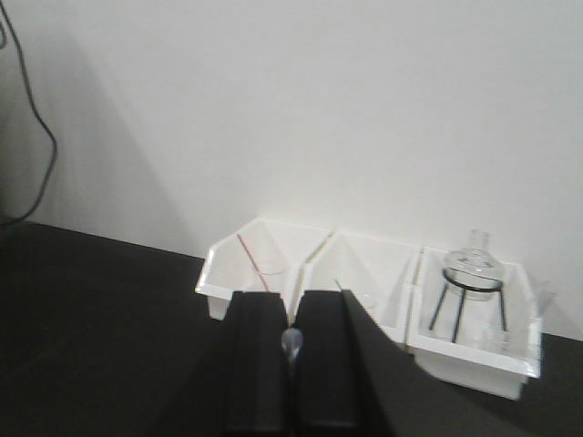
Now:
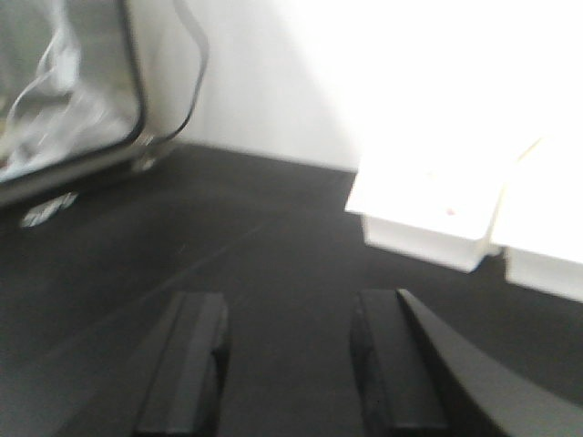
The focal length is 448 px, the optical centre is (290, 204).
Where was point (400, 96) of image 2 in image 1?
[236, 201]
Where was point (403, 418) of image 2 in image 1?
on the gripper
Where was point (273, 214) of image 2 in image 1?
[131, 296]
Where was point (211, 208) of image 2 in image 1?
[70, 293]
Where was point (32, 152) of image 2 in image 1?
out of view
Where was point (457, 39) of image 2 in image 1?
[275, 168]
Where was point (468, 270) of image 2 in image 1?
hidden
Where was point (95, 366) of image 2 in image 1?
out of view
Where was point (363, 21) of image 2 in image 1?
[208, 145]
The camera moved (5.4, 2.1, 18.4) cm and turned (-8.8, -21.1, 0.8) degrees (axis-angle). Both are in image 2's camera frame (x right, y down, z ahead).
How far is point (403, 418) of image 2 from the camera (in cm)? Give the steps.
In image 1: it moves with the camera, so can't triangulate
Depth: about 7.4 cm
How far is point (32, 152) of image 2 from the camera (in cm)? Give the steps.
In image 1: out of view, so can't triangulate
Depth: about 77.1 cm
